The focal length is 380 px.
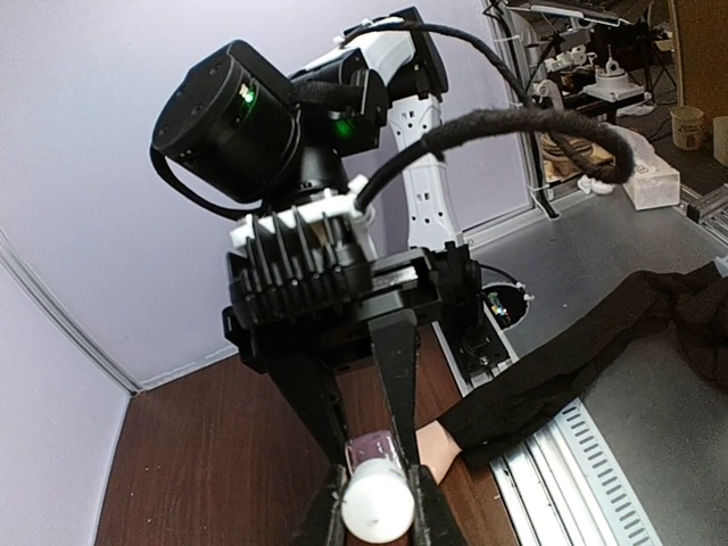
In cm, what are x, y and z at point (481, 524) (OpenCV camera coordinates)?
(11.4, 25.4, 34.1)

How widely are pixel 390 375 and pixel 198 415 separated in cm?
61.2

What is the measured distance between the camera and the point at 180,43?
445mm

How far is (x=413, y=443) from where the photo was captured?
149mm

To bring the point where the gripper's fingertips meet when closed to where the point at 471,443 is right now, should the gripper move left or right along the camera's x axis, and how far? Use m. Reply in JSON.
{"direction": "right", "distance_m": 0.106}

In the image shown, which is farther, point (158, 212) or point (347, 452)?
point (158, 212)

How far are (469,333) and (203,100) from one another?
1.522 feet

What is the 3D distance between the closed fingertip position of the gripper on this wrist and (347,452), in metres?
0.056

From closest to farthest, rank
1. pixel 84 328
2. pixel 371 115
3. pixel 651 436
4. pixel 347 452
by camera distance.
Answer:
pixel 347 452
pixel 371 115
pixel 651 436
pixel 84 328

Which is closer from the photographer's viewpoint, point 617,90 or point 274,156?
point 274,156

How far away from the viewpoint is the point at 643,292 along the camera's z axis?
39.0 cm

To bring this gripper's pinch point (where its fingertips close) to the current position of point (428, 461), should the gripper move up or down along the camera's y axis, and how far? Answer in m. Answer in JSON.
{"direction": "down", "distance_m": 0.142}

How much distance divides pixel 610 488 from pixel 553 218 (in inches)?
19.42

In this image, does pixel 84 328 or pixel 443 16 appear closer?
pixel 443 16

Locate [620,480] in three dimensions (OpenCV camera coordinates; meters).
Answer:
(0.257, 0.204, 0.308)

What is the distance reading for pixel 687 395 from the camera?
1.080ft

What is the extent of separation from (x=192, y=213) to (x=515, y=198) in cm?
60.0

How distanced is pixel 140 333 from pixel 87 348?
0.151m

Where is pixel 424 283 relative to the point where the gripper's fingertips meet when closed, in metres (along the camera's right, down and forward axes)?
(0.022, -0.053, 0.082)

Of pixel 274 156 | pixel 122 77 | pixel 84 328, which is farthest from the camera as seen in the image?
pixel 84 328

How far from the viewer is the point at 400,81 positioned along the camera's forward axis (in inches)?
15.76

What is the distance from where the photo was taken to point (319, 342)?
163 millimetres

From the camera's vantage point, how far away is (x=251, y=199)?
0.190 meters

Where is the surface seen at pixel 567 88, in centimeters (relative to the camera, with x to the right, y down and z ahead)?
(63.0, -64.2, 103.2)

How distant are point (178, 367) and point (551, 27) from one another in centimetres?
102.4

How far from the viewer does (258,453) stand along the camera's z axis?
1.710 feet

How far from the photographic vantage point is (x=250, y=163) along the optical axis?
0.169 m
